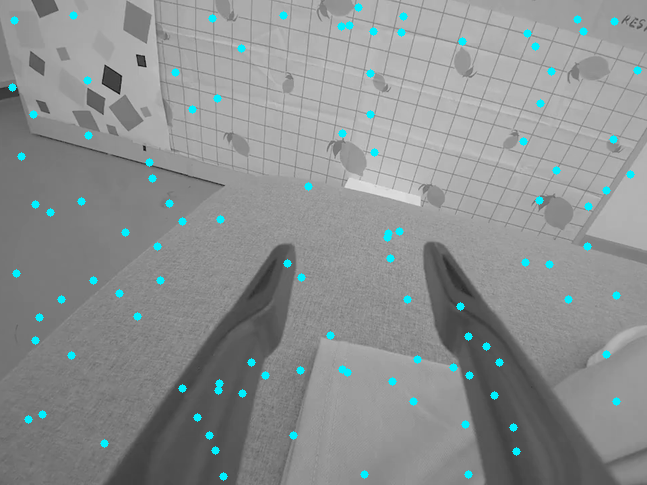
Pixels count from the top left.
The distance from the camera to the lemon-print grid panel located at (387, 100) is 774 mm.
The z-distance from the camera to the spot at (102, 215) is 858 mm.
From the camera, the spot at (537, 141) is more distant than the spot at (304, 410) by 535 mm.
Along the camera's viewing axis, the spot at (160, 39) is 827 mm out.
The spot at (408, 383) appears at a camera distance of 214 mm.
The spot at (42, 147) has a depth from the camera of 1075 mm.
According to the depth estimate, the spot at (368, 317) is 256 mm from the camera.
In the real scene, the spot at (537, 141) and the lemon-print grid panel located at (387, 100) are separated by 364 mm, point to point.
